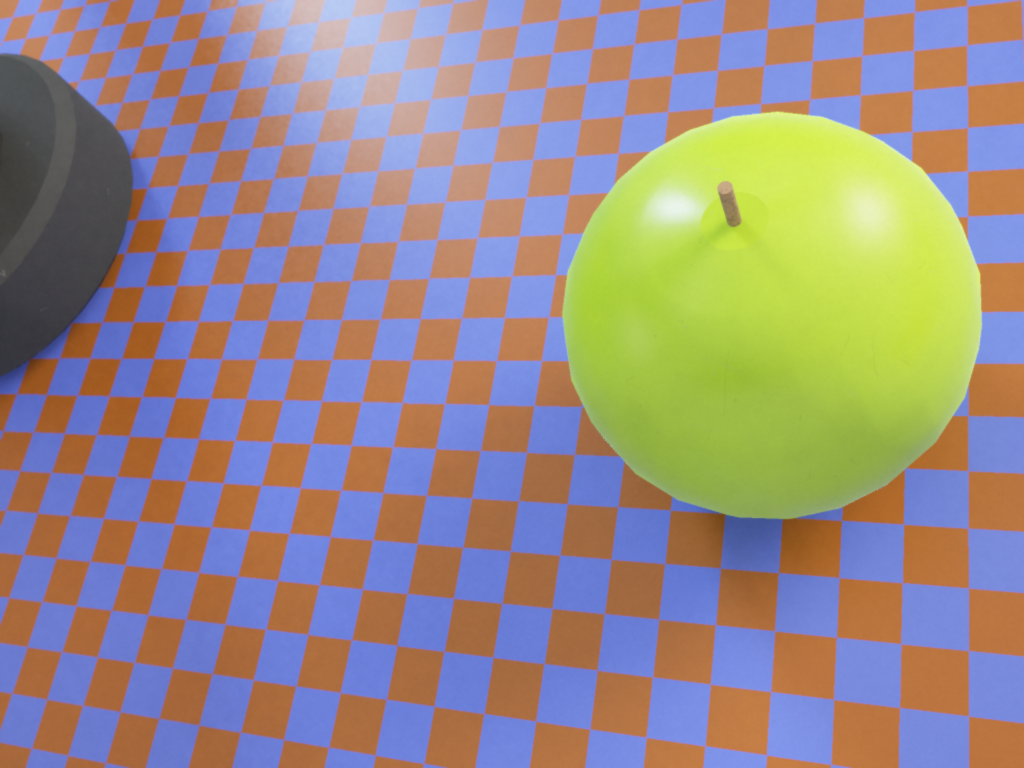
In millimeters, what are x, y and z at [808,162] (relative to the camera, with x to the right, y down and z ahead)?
(51, -38, 177)

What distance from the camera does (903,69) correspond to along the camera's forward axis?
0.857 ft

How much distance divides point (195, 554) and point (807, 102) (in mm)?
202

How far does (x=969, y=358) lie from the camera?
0.599ft

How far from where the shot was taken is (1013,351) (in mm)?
223

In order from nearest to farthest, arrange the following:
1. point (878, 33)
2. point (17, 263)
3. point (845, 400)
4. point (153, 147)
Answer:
point (845, 400)
point (878, 33)
point (17, 263)
point (153, 147)

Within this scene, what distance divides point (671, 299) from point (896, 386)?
0.040 m

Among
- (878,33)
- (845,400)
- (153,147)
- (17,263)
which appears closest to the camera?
(845,400)

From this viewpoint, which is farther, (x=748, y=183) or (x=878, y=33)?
(x=878, y=33)

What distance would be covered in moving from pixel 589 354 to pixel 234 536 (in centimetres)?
13.0

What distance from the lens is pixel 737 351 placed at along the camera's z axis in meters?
0.170

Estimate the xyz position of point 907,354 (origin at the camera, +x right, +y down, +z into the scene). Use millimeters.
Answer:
(66, -5, 170)

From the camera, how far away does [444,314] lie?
0.280 meters

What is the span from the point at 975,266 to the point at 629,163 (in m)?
0.113

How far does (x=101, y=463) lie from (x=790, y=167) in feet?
0.716

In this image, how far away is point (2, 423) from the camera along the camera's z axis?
32.2cm

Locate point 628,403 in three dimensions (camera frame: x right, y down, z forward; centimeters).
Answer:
(2.1, 0.4, 18.5)

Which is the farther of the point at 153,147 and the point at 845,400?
the point at 153,147

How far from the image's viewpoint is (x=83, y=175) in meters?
0.316

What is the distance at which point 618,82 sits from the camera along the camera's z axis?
0.956ft

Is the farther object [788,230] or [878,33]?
[878,33]

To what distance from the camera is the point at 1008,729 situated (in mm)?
195

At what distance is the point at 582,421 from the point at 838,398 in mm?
91
